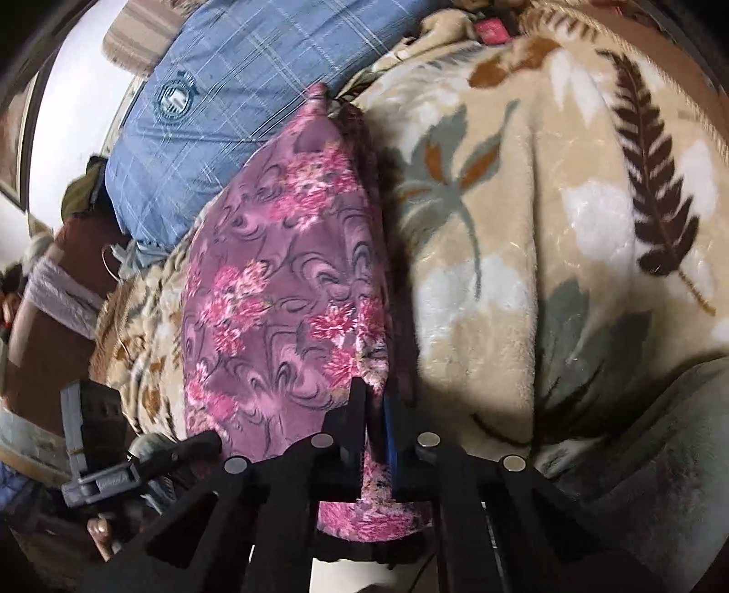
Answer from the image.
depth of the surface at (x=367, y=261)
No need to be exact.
I'd say 5 inches.
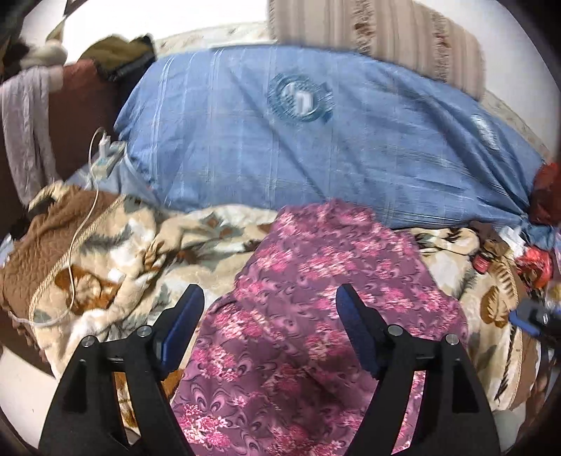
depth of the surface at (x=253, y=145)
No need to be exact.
I'd say 17 inches.
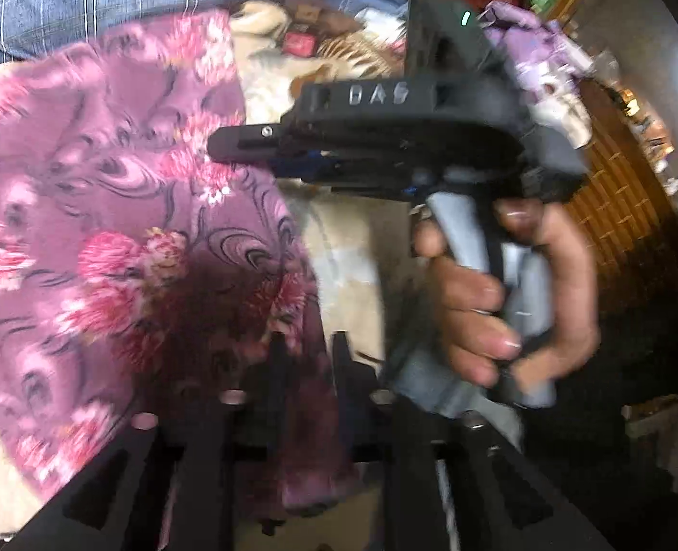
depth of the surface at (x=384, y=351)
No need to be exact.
I'd say 9 inches.
